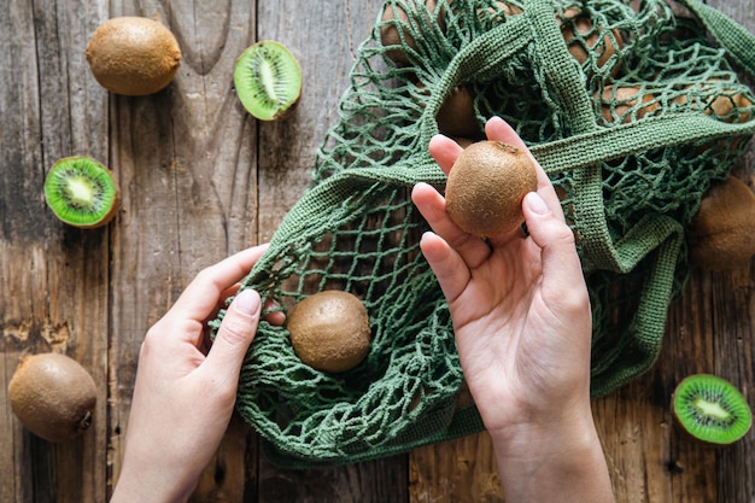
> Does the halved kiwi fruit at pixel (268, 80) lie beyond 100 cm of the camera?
Nope.
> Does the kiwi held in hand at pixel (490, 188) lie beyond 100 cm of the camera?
Nope.
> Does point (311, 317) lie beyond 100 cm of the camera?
Nope.
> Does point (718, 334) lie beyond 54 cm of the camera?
Yep.
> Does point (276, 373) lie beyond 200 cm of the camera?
Nope.
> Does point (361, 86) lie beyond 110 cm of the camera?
Nope.
